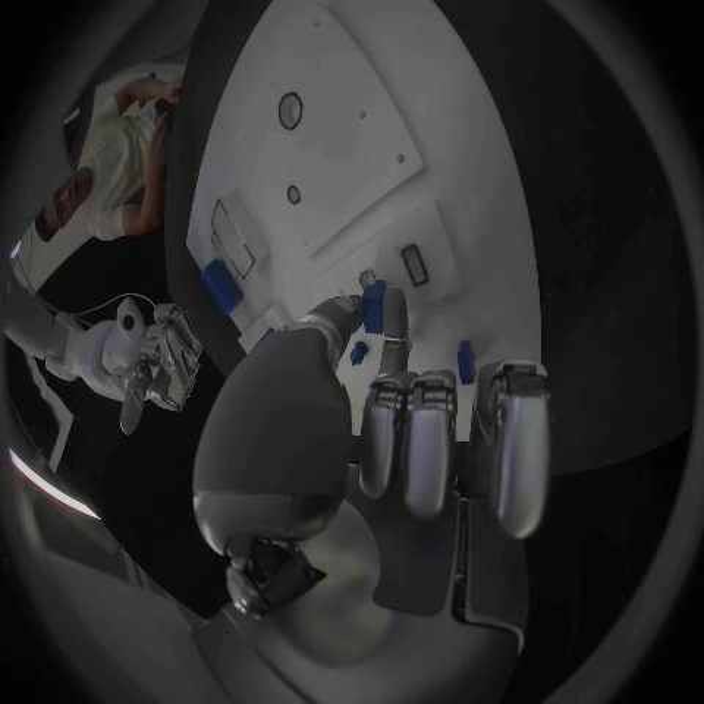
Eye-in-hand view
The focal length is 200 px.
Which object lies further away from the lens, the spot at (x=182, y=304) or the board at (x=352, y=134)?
the spot at (x=182, y=304)

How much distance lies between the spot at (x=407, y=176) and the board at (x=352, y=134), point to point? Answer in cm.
4.0 centimeters

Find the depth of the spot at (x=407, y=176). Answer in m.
0.095 meters

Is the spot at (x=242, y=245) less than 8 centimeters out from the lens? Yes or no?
no

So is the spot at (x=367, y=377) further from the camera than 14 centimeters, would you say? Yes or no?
yes

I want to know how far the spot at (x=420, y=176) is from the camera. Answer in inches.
3.8 inches

